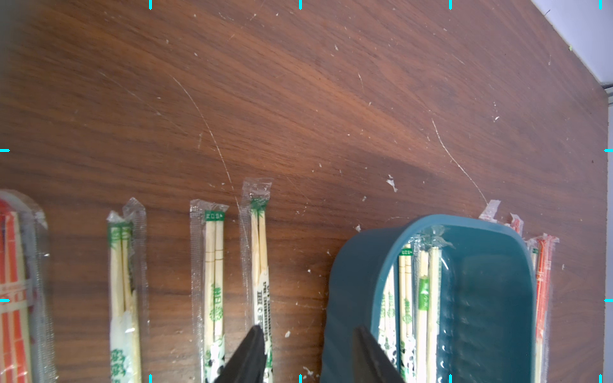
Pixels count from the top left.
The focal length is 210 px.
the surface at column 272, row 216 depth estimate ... 150 mm
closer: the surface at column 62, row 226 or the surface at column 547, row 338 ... The surface at column 62, row 226
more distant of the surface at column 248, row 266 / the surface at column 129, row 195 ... The surface at column 248, row 266
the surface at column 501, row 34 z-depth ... 292 mm
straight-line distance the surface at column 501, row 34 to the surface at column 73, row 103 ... 455 mm
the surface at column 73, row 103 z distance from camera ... 109 mm
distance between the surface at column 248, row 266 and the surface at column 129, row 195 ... 77 mm
